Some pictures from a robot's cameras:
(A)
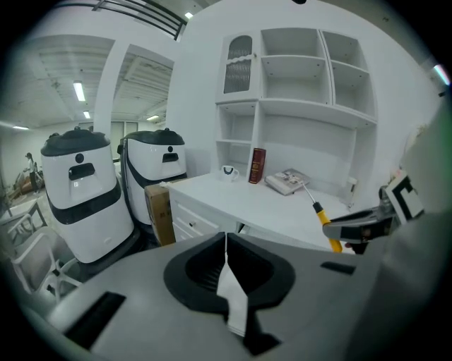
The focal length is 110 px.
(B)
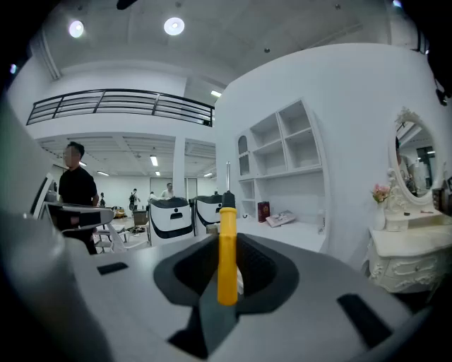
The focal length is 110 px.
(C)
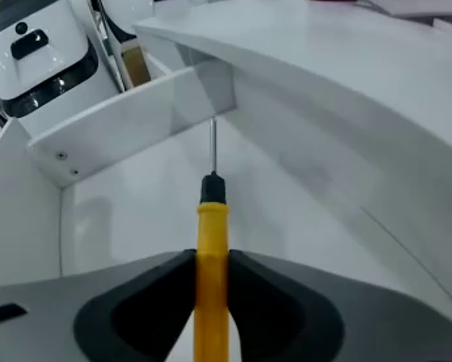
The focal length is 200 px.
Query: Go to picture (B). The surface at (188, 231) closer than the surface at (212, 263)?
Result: No
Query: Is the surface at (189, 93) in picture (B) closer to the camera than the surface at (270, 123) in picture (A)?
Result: No
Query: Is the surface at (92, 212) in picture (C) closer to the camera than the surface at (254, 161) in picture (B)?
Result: Yes
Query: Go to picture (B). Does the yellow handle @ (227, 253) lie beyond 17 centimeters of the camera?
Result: No
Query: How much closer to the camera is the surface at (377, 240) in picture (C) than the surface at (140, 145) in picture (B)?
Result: 257.0 centimeters
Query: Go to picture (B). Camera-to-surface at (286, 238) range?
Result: 68.9 centimeters
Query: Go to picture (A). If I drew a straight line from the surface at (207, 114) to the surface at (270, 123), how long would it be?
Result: 65.9 centimeters
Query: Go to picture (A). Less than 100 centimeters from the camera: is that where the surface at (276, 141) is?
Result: Yes
